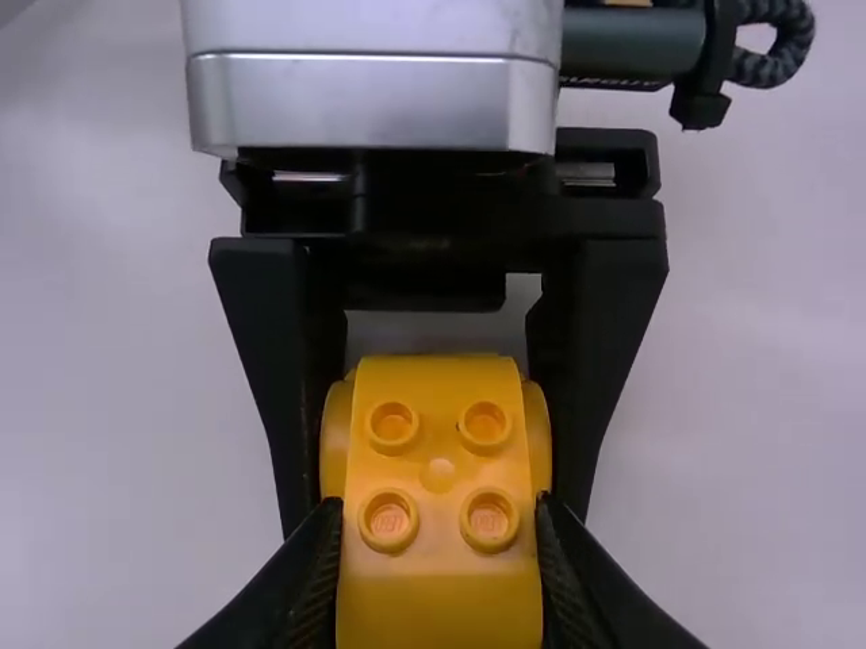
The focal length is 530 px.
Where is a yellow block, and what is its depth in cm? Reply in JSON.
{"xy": [435, 459], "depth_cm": 9.3}
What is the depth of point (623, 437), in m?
0.157
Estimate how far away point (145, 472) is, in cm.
15.1
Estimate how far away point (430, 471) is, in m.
0.092
